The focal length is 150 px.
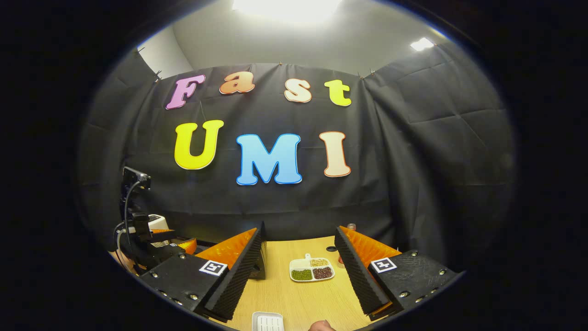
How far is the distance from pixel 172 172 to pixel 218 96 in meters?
0.57

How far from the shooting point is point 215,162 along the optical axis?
0.67m

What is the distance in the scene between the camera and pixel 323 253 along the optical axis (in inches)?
20.18

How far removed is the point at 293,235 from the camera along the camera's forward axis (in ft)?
2.25

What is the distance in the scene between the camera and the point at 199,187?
645mm

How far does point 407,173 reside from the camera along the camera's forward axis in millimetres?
642

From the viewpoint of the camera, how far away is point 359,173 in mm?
783

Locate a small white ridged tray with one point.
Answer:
(267, 322)

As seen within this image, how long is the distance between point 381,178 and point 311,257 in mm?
647

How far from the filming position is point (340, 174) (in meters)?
0.77

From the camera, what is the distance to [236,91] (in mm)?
719

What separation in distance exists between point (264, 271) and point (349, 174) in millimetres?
663

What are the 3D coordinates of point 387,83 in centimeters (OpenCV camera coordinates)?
(63.6, -66.9, 70.7)

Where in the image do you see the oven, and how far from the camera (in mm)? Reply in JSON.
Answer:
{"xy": [260, 269], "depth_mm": 338}

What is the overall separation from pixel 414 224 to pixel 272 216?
2.538 ft

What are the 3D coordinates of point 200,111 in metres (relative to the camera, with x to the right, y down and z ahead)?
(-0.558, -0.381, 0.675)
